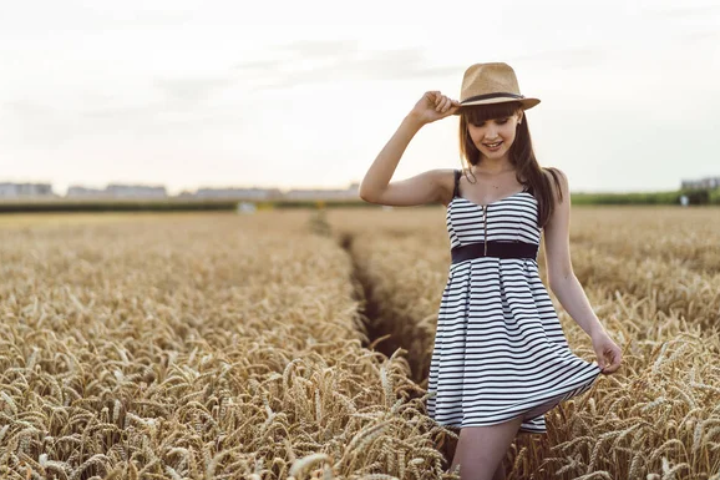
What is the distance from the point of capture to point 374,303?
988 cm

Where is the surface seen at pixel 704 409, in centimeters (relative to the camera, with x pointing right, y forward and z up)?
(146, 290, -72)

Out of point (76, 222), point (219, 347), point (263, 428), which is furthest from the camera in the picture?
point (76, 222)

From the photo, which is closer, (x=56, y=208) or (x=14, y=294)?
(x=14, y=294)

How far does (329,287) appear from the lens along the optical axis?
24.1 ft

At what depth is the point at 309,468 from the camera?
2.43 m

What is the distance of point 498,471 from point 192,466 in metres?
1.47

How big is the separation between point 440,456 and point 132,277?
5943 millimetres

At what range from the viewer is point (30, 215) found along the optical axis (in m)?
68.1

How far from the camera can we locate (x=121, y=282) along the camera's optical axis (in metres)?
7.44

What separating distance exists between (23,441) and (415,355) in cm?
393

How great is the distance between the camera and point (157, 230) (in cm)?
2390

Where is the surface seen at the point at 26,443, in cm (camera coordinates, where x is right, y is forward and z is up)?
(-134, 274, -81)

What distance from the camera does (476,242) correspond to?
325 centimetres

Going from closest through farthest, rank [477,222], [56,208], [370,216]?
[477,222], [370,216], [56,208]

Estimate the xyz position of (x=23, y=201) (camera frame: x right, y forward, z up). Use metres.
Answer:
(-39.18, 79.35, 4.49)

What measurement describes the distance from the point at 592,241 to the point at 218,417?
37.7 ft

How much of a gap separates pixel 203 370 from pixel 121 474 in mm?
1261

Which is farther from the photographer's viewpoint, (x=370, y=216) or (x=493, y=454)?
(x=370, y=216)

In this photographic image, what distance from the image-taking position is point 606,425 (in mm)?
3102

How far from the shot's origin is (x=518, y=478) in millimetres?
3242

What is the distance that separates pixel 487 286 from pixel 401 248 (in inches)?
386

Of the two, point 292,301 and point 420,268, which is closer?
point 292,301
